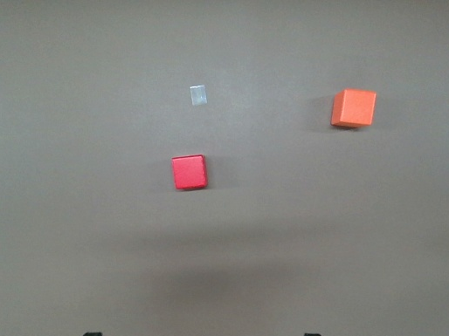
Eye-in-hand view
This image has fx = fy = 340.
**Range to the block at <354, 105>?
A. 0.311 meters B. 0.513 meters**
B

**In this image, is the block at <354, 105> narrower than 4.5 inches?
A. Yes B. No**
A

